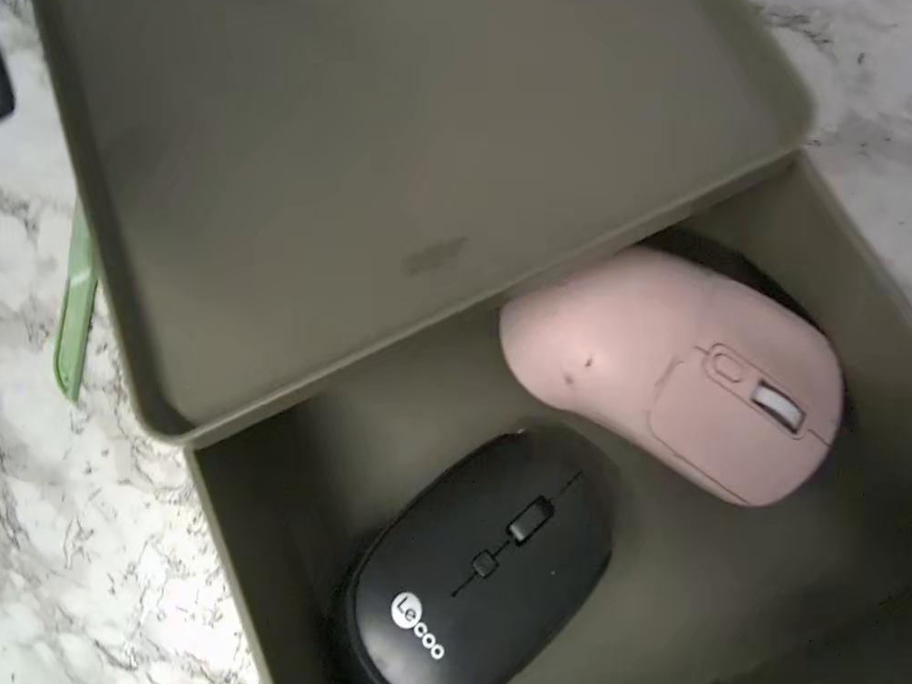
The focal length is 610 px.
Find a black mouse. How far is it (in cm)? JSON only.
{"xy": [485, 564], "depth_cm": 18.0}
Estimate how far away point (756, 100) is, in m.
0.165
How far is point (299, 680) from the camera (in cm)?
17.7
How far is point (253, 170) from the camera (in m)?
0.178
